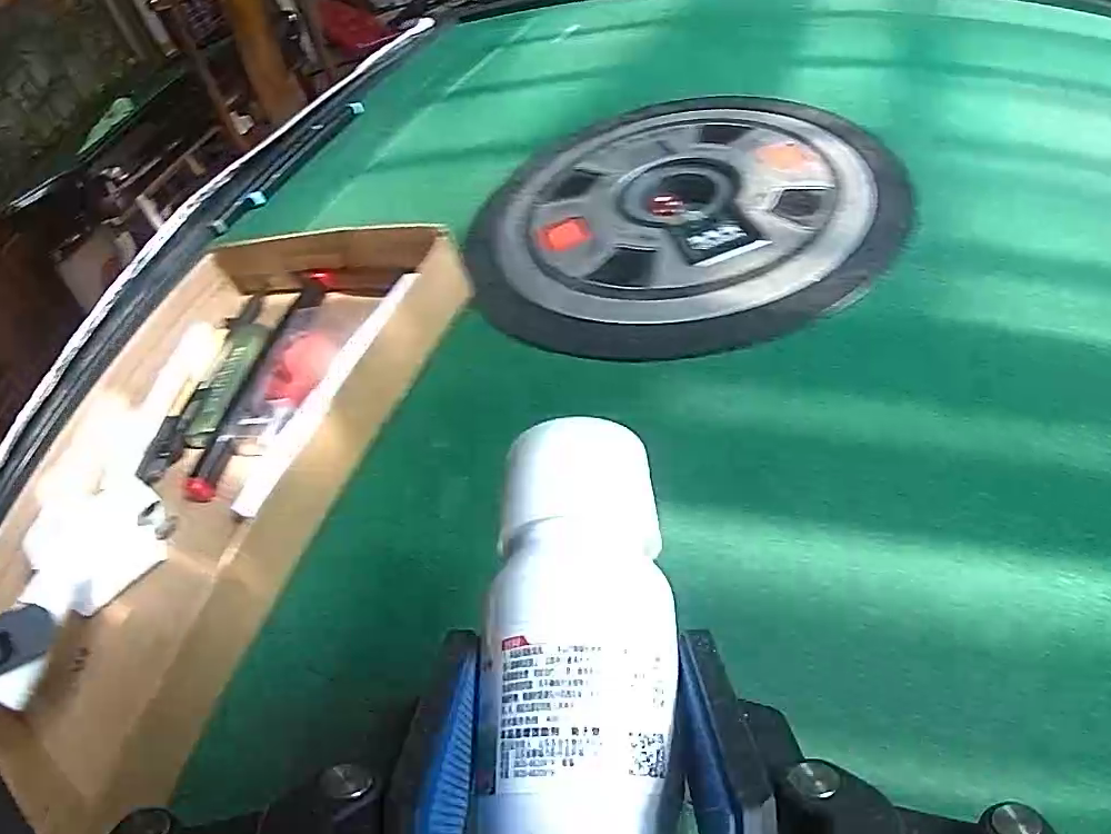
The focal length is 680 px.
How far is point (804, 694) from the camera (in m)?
0.173
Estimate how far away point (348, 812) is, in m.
0.070
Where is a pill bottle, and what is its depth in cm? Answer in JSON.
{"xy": [580, 666], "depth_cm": 10.0}
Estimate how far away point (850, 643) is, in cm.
17.7
